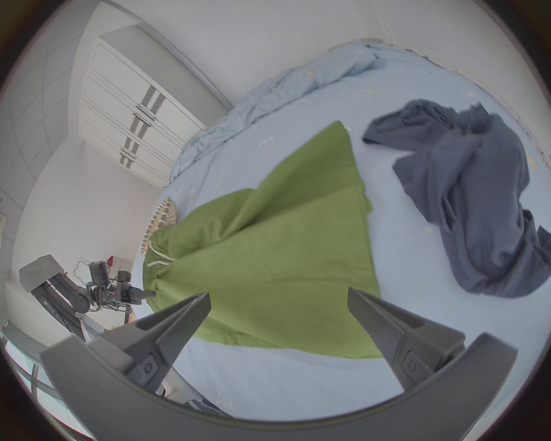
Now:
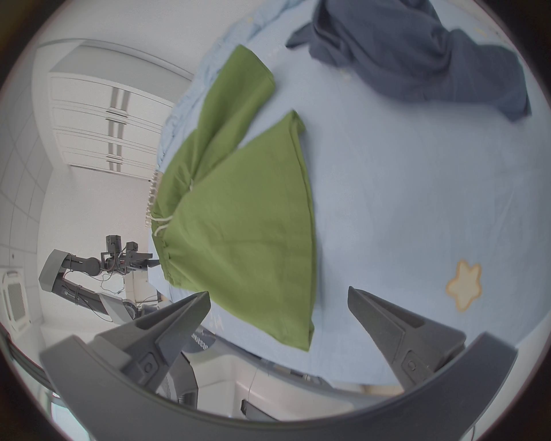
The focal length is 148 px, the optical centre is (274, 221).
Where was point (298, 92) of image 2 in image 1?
[378, 219]
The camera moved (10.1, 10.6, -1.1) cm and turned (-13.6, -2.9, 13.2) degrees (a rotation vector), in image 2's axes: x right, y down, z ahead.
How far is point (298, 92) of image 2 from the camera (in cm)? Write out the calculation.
Same point in image 1: (378, 219)
Lens distortion: too large to triangulate
Estimated depth ≈ 16.5 cm
